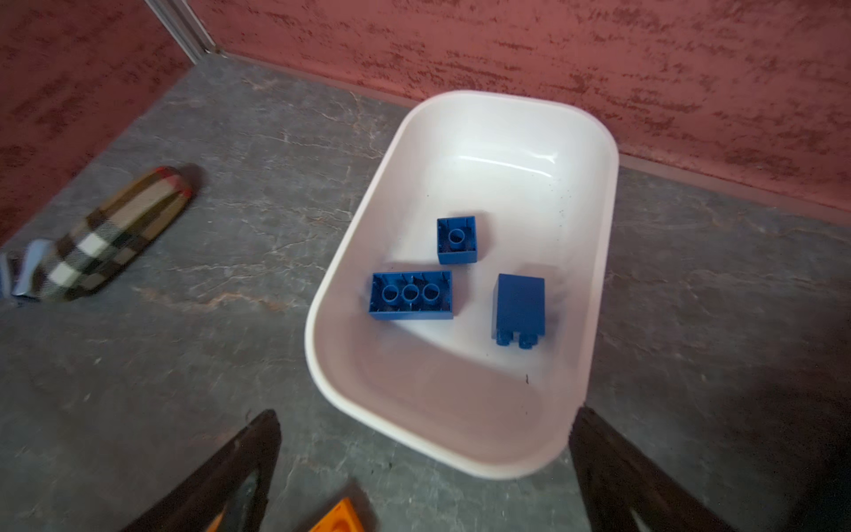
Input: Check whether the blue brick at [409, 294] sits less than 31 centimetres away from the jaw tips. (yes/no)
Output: Yes.
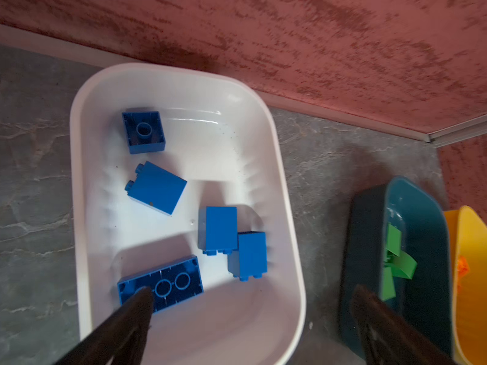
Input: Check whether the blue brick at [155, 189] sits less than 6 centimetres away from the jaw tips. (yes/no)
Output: No.
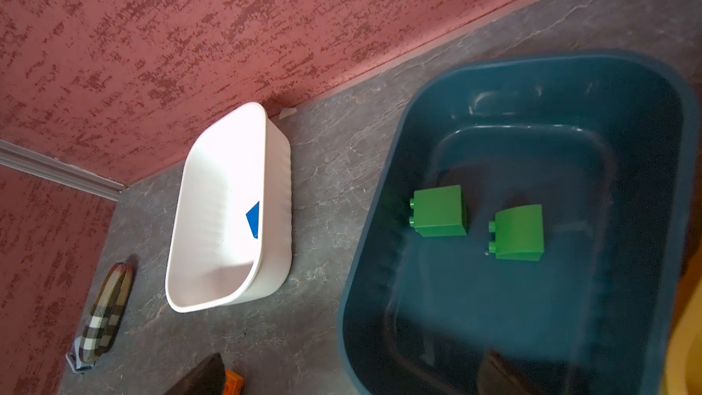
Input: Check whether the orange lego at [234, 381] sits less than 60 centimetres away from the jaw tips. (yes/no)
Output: Yes.
